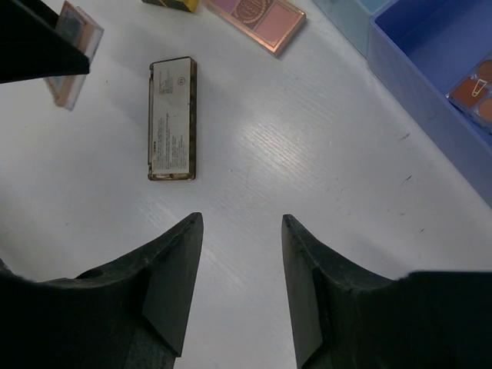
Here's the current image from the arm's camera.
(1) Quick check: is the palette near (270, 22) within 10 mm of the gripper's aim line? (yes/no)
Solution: No.
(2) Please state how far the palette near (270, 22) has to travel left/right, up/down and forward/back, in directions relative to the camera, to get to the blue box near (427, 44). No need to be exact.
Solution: 129 mm right, then 39 mm down, then 41 mm back.
